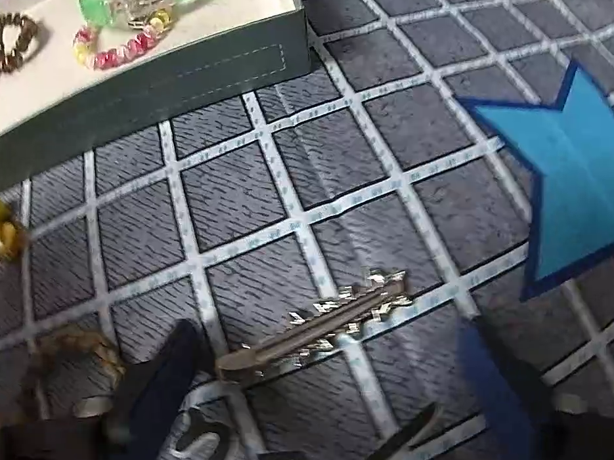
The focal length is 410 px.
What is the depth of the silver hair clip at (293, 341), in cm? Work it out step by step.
Actual span ~ 6.6 cm
Edge pixels: (223, 380), (406, 279)
Apparent span = sqrt((406 - 223)**2 + (380 - 279)**2) = 209 px
Depth = focal length * actual span / apparent span = 410 * 6.6 / 209 = 12.9 cm
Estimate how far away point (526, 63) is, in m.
0.17
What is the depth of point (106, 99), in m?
0.14
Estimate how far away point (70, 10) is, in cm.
21.9
